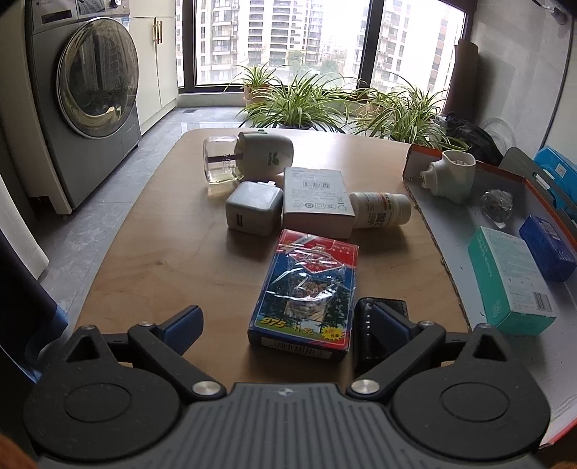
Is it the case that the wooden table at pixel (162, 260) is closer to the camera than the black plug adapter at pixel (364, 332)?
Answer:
nope
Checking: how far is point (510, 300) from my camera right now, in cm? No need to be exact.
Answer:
The camera is 15cm from point (510, 300).
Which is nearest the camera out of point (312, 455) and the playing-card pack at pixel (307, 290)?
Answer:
Point (312, 455), I think.
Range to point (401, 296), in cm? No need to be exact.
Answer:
I'd say 19cm.
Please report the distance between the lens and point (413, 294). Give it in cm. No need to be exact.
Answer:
19cm, roughly.
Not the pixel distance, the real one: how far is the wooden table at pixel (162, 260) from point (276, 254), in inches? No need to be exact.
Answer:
It comes to 4in.
